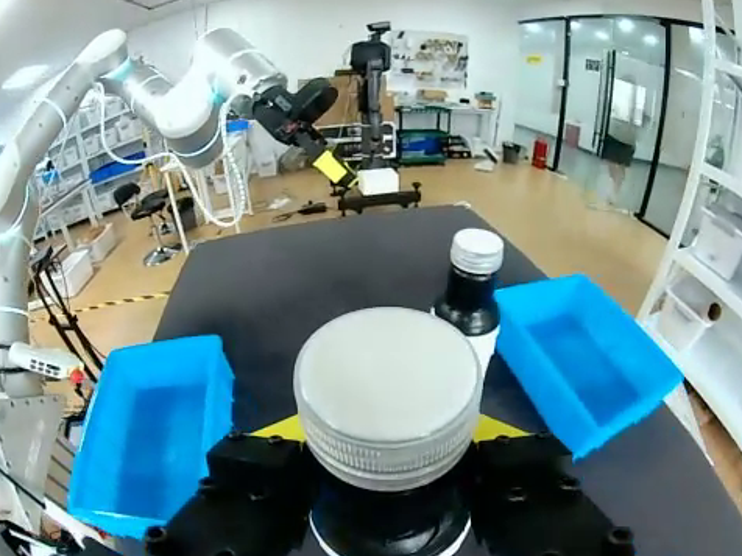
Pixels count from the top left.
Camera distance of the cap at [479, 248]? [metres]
About 0.238 metres
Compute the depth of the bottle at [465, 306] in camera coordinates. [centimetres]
About 26.3 centimetres
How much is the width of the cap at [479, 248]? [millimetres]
About 39 millimetres
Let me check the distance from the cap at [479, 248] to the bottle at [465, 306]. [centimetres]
About 5.1 centimetres
